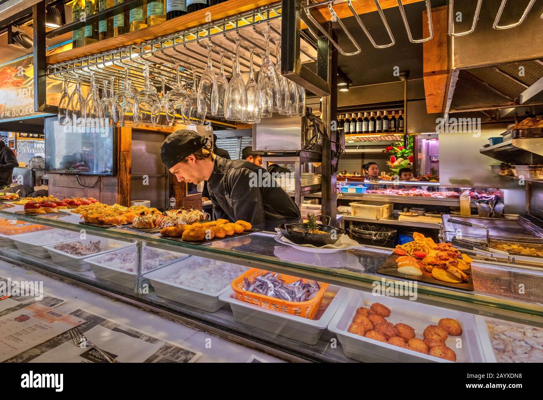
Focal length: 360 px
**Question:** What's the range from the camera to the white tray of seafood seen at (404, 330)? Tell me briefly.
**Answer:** I'd say 0.723m.

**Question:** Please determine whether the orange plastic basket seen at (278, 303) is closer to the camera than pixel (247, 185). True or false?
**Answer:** true

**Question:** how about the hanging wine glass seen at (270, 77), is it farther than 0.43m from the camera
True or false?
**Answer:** true

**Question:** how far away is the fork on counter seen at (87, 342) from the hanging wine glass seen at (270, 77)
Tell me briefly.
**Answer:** It's about 0.783m.

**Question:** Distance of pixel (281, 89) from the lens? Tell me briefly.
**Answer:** Pixel (281, 89) sits about 0.987m away.

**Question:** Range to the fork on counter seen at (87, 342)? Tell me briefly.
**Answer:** About 0.775m.

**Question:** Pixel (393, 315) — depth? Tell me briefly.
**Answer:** Approximately 0.797m.

